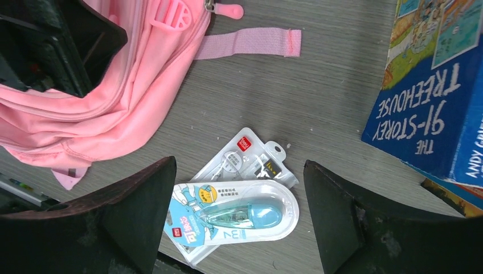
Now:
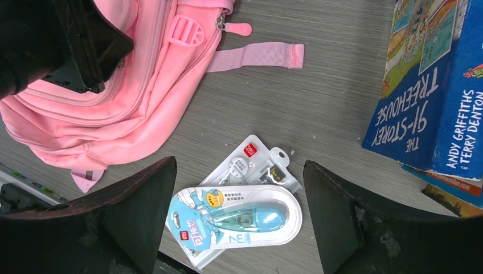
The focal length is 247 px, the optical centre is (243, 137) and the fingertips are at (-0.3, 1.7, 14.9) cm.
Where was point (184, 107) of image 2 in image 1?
[171, 98]
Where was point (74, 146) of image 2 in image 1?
[52, 145]
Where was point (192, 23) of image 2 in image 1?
[177, 3]
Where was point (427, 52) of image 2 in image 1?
[444, 43]
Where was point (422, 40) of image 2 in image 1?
[436, 29]
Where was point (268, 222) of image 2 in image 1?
[264, 219]
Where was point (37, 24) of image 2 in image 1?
out of view
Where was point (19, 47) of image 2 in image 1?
out of view
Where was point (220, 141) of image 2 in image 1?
[211, 135]
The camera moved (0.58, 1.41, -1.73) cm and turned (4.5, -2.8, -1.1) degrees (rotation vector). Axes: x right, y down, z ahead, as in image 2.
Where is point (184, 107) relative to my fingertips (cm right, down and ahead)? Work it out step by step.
Same point in image 1: (171, 98)
Lens distortion: small
Without the rotation = (171, 98) rotated by (-4.5, 2.8, 1.1) degrees = (185, 117)
Disparity in y = 117 - 107 = 10 px
Pixels from centre = 117 - 137 = -20 px
Depth = (focal length × move down - pixels from centre × move ahead) / disparity = (247 × 1.41 - (-20) × (-1.73)) / 10 = (348.27 - 34.6) / 10 = 313.67 / 10 = 31.4 cm
Right of the camera = (x - centre x) × depth / focal length = (184 - 243) × 31.4 / 247 = -7.5 cm
Down from the camera = (y - centre y) × depth / focal length = (107 - 137) × 31.4 / 247 = -3.8 cm
From the fingertips = (right, down, depth) - fingertips = (-7.5, -3.8, 31.4) - (-0.3, 1.7, 14.9) = (-7.2, -5.5, 16.5) cm
Between the fingers? no
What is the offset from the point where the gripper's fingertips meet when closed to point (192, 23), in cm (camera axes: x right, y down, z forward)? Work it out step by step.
Same point in image 1: (177, 3)
Lens distortion: small
Without the rotation = (177, 3) rotated by (-4.5, 2.8, 1.1) degrees = (194, 27)
Disparity in y = 27 - 23 = 4 px, too small to triangulate
Depth by eye ≈ 27.7 cm
Right of the camera = (x - centre x) × depth / focal length = (192 - 243) × 27.7 / 247 = -5.7 cm
Down from the camera = (y - centre y) × depth / focal length = (23 - 137) × 27.7 / 247 = -12.8 cm
From the fingertips = (right, down, depth) - fingertips = (-5.7, -12.8, 27.7) - (-0.3, 1.7, 14.9) = (-5.4, -14.5, 12.8) cm
Between the fingers? no
